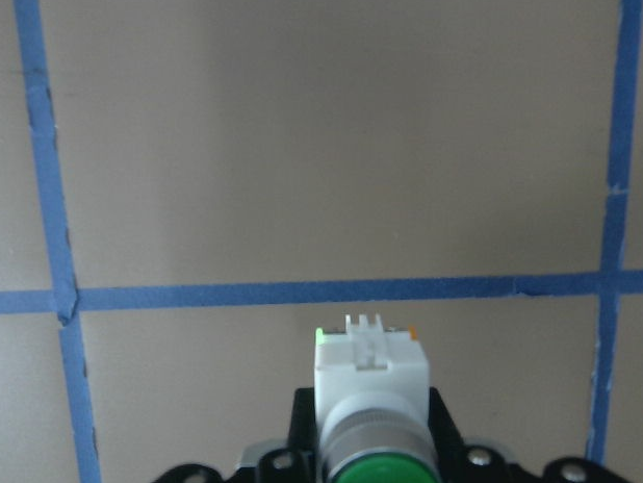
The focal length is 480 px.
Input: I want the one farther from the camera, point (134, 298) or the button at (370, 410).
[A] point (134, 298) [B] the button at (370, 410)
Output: [A] point (134, 298)
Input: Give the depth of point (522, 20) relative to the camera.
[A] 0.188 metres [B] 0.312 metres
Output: [A] 0.188 metres
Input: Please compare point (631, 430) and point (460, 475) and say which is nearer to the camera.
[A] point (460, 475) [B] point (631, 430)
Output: [A] point (460, 475)
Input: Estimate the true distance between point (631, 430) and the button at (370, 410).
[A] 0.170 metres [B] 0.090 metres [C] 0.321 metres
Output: [A] 0.170 metres
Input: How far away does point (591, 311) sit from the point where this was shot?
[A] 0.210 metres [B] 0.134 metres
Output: [A] 0.210 metres
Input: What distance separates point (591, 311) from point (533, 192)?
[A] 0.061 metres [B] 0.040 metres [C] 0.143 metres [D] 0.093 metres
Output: [A] 0.061 metres
